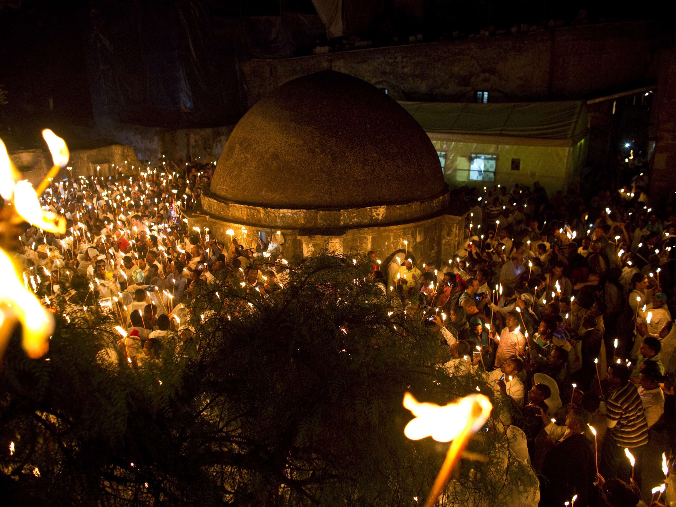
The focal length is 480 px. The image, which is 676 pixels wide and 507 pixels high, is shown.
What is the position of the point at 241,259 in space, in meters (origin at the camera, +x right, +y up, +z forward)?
(-1.81, -0.12, 8.95)

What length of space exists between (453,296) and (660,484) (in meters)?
3.39

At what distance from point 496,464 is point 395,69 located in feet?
69.7

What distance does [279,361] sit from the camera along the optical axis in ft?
8.54

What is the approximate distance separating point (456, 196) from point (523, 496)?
393 inches

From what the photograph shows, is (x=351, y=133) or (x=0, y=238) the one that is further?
(x=351, y=133)

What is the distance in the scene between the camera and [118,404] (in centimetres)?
217

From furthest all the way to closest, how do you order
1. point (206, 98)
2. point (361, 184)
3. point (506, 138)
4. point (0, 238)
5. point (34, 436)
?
1. point (206, 98)
2. point (506, 138)
3. point (361, 184)
4. point (34, 436)
5. point (0, 238)

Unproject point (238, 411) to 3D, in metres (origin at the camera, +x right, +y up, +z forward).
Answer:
(-0.54, -0.85, 2.56)

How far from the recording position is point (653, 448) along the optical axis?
4561mm

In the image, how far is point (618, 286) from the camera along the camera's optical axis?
7.48 m

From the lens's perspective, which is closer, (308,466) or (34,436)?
(34,436)

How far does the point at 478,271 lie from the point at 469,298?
892 millimetres

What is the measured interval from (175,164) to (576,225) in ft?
47.7

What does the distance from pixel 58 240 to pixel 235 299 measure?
9.14 meters

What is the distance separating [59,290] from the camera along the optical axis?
2427 millimetres

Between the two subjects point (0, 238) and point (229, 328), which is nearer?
point (0, 238)

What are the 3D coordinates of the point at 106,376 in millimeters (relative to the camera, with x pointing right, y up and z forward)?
(-1105, -586, 2244)

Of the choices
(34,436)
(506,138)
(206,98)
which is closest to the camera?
(34,436)

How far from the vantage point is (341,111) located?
10200 millimetres

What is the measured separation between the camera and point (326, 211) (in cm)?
964

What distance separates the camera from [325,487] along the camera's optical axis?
98.2 inches

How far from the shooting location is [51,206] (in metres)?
12.3
